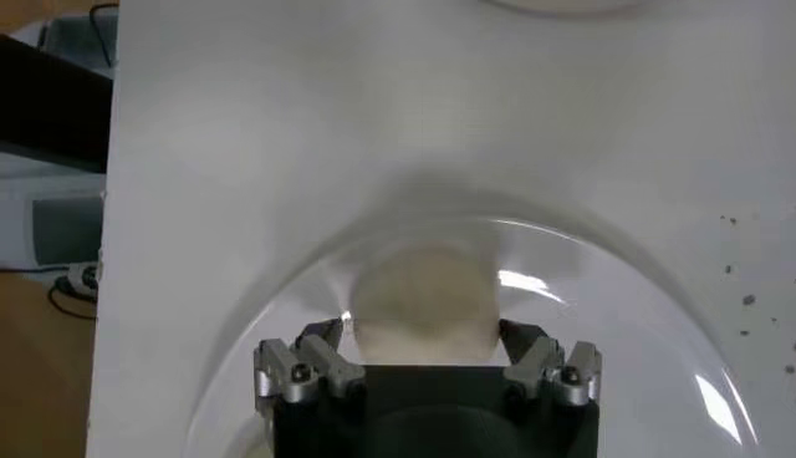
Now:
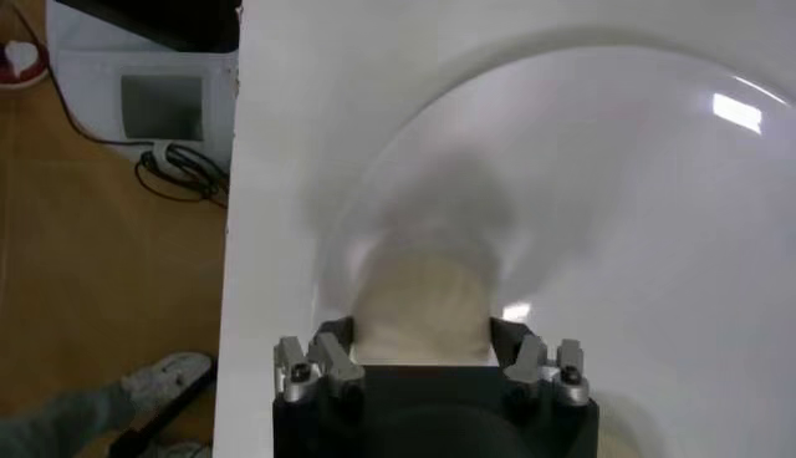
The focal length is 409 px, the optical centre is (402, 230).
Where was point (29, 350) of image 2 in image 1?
out of view
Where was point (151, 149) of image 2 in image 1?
[66, 274]
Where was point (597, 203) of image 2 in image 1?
[463, 351]
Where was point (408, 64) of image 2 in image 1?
[270, 231]
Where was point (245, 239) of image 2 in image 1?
[111, 428]
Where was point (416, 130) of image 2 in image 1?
[272, 306]
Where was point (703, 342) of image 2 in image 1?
out of view
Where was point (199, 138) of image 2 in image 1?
hidden
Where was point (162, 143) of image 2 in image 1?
[78, 267]
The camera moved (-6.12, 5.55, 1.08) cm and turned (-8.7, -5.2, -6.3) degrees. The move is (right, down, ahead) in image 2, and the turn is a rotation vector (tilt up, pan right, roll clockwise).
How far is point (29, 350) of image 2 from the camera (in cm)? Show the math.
In image 1: out of view, so can't triangulate
Estimated depth ≈ 104.3 cm
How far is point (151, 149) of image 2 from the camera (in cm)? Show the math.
In image 1: (66, 274)
Lens distortion: small
Without the rotation = (66, 274) rotated by (8.7, 5.2, 6.3) degrees = (124, 178)
Disparity in y = 178 − 149 = 29 px
Pixels from centre = 178 − 230 = -52 px
Depth = (focal length × move down − pixels from centre × move ahead) ÷ disparity = (409 × 5.55 − (-52) × 1.08) ÷ 29 = (2269.95 − (-56.16)) ÷ 29 = 2326.11 ÷ 29 = 80.2 cm
